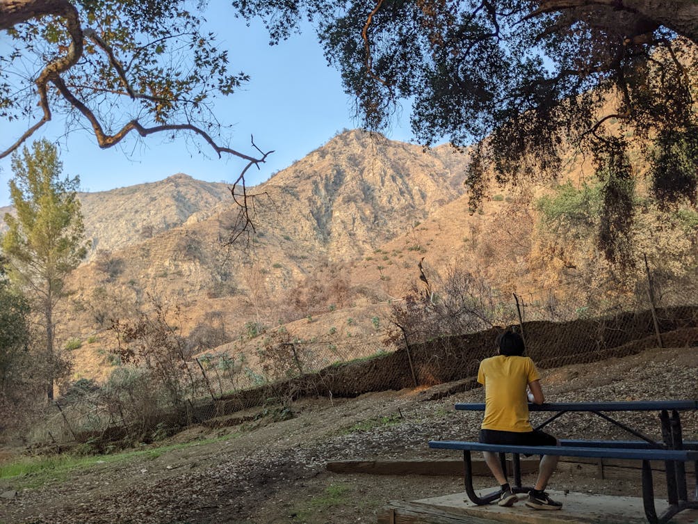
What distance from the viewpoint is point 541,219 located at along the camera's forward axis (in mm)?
29516

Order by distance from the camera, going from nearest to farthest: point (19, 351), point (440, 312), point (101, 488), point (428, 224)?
1. point (101, 488)
2. point (440, 312)
3. point (19, 351)
4. point (428, 224)

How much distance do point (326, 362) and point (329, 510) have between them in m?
10.4

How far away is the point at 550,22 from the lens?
373 inches

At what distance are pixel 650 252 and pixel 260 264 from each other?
3916 centimetres

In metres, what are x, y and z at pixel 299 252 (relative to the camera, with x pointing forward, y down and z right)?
(61.06, -0.93, -5.06)

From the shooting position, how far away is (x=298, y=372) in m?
15.6

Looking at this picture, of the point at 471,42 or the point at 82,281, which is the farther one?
the point at 82,281

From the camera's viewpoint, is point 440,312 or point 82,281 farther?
point 82,281

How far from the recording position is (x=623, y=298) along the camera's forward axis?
13.2 metres

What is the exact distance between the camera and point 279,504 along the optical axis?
19.5 ft

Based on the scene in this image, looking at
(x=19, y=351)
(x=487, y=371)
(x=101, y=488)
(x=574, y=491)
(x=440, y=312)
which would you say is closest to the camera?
(x=487, y=371)

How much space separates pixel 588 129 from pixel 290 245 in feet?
173

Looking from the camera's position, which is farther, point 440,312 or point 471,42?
point 440,312

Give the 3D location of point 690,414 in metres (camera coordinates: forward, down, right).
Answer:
(6.76, 1.74, 3.90)

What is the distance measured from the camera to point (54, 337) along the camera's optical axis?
38.7 m

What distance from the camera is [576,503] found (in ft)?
12.5

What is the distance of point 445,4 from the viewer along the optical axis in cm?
820

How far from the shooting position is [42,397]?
22.6 metres

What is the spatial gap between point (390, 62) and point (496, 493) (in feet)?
22.6

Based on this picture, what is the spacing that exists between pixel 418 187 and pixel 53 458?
62170mm

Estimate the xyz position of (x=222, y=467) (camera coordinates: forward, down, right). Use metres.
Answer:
(8.27, 2.88, -1.77)

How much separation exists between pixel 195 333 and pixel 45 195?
13.1 m
